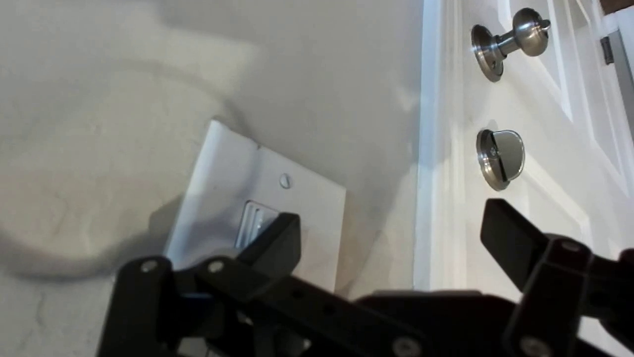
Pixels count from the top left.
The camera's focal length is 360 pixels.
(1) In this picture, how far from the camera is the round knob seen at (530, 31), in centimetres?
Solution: About 36.8 cm from the camera.
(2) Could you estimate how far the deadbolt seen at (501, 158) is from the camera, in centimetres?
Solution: I'd estimate 35.0 cm.
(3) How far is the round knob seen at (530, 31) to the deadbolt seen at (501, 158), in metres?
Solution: Roughly 0.136 m.
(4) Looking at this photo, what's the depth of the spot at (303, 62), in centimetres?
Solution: About 20.2 cm.
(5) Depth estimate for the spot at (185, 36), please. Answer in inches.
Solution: 6.1 in.
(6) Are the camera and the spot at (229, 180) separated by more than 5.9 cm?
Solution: Yes.
